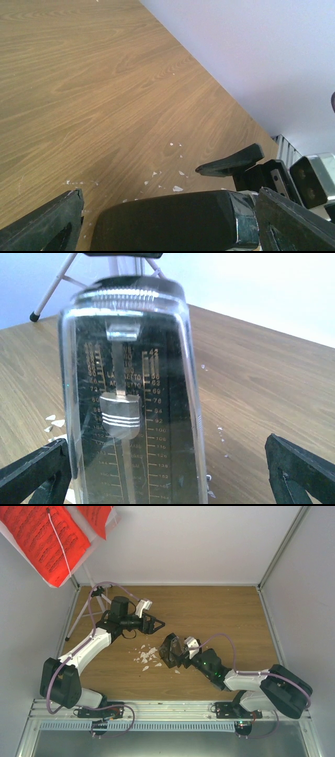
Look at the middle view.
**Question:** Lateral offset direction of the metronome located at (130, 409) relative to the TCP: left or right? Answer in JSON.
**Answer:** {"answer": "left"}

